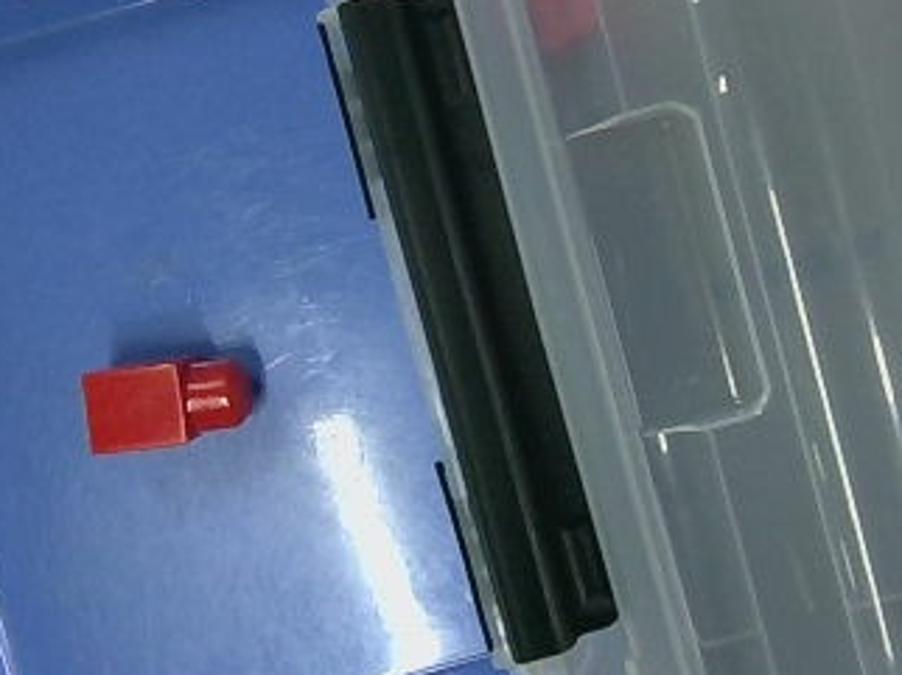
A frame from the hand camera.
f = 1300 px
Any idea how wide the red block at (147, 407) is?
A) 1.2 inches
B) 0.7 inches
A
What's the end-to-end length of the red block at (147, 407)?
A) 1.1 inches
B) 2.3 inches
B
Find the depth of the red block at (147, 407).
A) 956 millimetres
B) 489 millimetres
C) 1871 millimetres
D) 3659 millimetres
B
